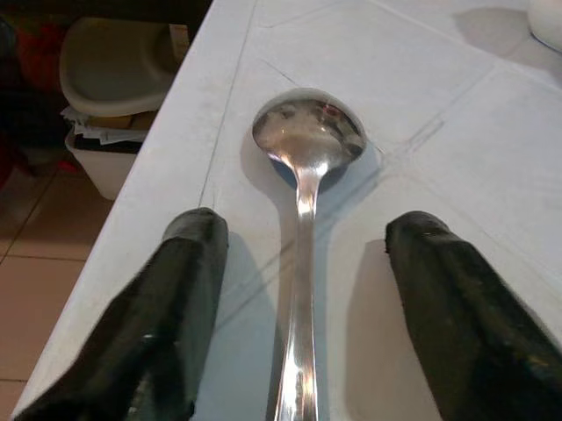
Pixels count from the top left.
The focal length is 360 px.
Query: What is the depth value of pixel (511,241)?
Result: Around 11.8 cm
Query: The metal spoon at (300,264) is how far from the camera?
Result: Around 10.5 cm
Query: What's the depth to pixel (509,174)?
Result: Around 13.9 cm
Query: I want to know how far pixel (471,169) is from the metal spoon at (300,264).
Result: Around 8.5 cm
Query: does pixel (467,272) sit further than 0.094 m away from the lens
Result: No
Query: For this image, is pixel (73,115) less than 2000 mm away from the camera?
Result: Yes
